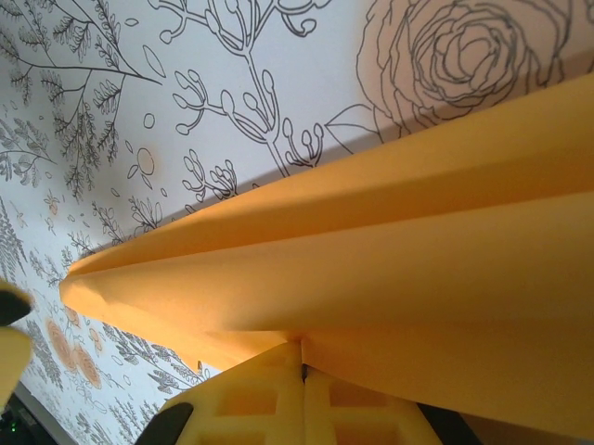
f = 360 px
Question: What's the depth to point 250,356, in centimetres?
Answer: 10.1

Question: Which one is more in the foreground, point 477,212 or point 264,306?
Answer: point 477,212

Question: Which of point 70,429 or point 323,175 is the shorter distance from the camera?
Answer: point 323,175

Question: Work out how far point 133,19 is from the camera's viewpoint. [centimetres]
Answer: 9.8

Question: distance from camera to point 235,93, in centimetres?
Answer: 8.4

